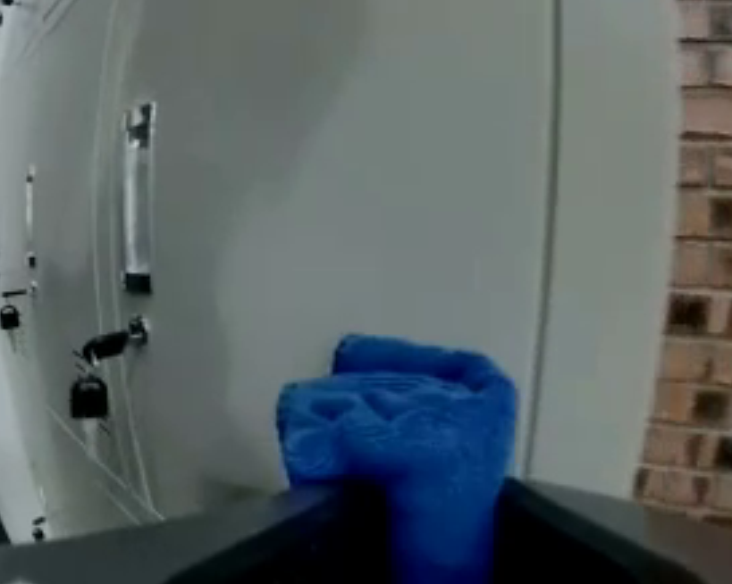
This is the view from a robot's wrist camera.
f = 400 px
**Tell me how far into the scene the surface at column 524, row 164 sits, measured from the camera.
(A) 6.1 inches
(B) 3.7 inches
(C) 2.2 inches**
B

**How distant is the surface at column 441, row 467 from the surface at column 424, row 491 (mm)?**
7 millimeters

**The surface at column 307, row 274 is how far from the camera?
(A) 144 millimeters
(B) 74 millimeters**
A

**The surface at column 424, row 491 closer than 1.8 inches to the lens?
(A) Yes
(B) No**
B

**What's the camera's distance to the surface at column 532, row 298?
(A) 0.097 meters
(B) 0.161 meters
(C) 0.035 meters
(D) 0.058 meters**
A

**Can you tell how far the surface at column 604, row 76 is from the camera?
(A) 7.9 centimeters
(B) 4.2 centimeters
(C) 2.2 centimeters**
A

